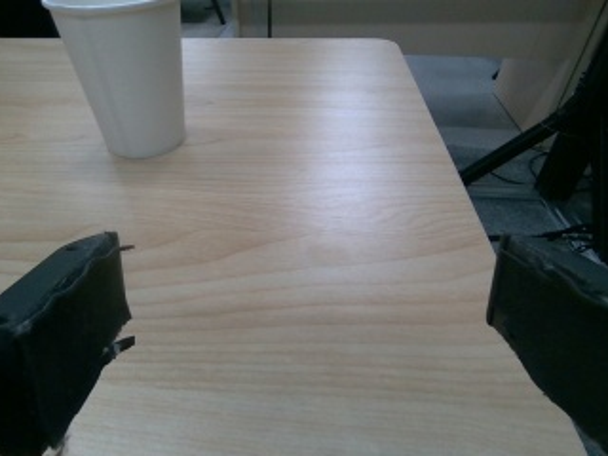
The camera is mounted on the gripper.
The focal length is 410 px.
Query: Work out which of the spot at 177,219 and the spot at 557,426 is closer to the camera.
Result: the spot at 557,426
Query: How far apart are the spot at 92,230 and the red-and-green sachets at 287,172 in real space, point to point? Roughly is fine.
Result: I don't see the red-and-green sachets anywhere in the frame.
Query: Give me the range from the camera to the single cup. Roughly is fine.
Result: around 222 mm
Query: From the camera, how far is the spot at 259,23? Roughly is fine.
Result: around 1433 mm
